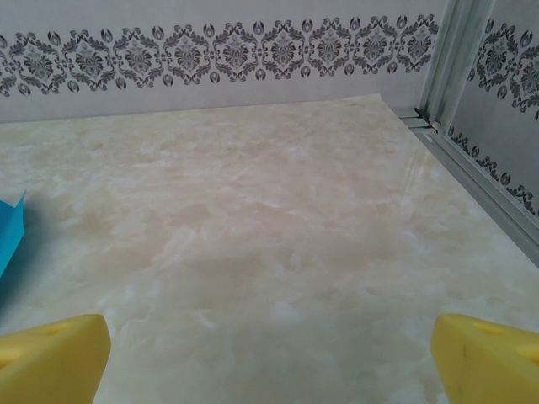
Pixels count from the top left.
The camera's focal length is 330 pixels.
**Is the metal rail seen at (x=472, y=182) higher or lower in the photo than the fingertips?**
Higher

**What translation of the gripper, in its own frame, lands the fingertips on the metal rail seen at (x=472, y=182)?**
21.5 cm to the right; 5.7 cm down; 25.5 cm forward

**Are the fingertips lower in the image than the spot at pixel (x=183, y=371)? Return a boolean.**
False

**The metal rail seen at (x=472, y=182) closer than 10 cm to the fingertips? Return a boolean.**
False

